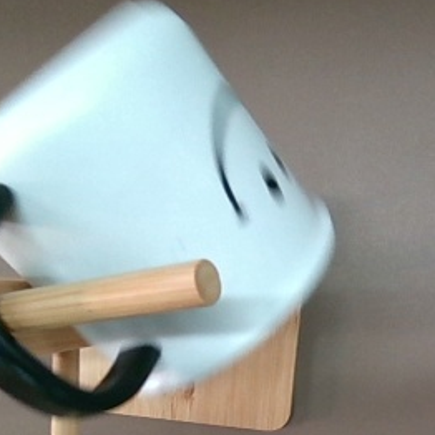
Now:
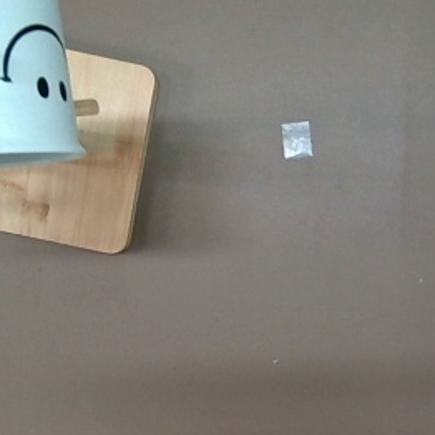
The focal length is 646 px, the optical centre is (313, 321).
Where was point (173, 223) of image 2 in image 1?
[341, 384]
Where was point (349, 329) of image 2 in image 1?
out of view
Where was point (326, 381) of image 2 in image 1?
out of view
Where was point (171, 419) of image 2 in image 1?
out of view
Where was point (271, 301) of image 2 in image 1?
out of view
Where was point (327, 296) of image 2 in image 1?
out of view
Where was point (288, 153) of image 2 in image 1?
out of view
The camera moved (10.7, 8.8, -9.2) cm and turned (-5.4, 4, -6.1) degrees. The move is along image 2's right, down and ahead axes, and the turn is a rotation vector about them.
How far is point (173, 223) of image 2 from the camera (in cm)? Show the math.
Match in image 1: (341, 384)
Lens distortion: small
Corrected for the turn = (341, 384) rotated by (5.4, -4, 6.1) degrees = (292, 323)
Disparity in x = 292 - 173 = 119 px
Pixels from centre = 292 - 313 = -21 px
Depth = (focal length · move right - pixels from centre · move ahead) / disparity = (646 · 10.7 - (-21) · (-9.2)) / 119 = (6912.2 - 193.2) / 119 = 6719 / 119 = 56.5 cm
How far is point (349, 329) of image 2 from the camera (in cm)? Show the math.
Match in image 1: out of view, so can't triangulate
Depth ≈ 57.5 cm
